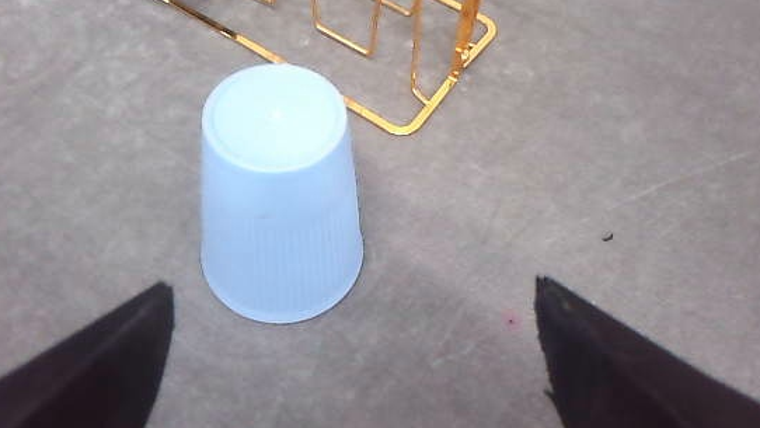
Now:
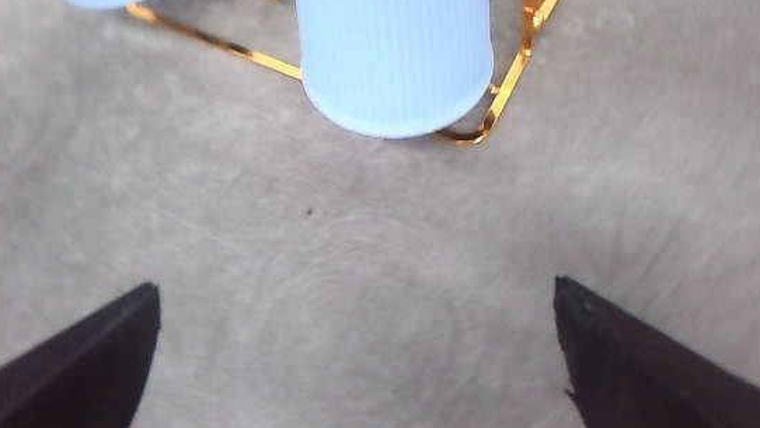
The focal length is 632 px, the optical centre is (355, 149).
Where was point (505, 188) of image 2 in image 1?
[420, 170]
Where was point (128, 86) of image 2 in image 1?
[133, 41]
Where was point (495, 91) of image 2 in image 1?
[425, 102]
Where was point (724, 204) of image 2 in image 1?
[571, 206]
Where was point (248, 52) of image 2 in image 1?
[239, 37]
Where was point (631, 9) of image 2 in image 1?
[533, 67]
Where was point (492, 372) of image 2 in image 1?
[388, 290]
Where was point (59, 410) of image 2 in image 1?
on the gripper
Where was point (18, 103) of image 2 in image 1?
[34, 35]
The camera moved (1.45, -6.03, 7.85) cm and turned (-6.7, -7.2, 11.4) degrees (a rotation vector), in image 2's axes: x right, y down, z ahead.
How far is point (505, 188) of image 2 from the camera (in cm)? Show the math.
Match in image 1: (420, 170)
Lens distortion: small
With the camera's turn undone = (420, 170) rotated by (6.7, 7.2, -11.4) degrees = (497, 74)
Shift in y = 74 - 188 = -114 px
Pixels from centre = 74 - 149 = -75 px
Depth = (focal length * move down - pixels from centre * move ahead) / shift = (632 * (-6.03) - (-75) * 7.85) / (-114) = (-3810.96 - (-588.75)) / (-114) = -3222.21 / (-114) = 28.3 cm
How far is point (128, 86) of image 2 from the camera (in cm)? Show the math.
Match in image 1: (133, 41)
Lens distortion: small
With the camera's turn undone = (133, 41) rotated by (6.7, 7.2, -11.4) degrees = (191, 7)
Shift in y = 7 - 86 = -79 px
Pixels from centre = 7 - 149 = -142 px
Depth = (focal length * move down - pixels from centre * move ahead) / shift = (632 * (-6.03) - (-142) * 7.85) / (-79) = (-3810.96 - (-1114.7)) / (-79) = -2696.26 / (-79) = 34.1 cm
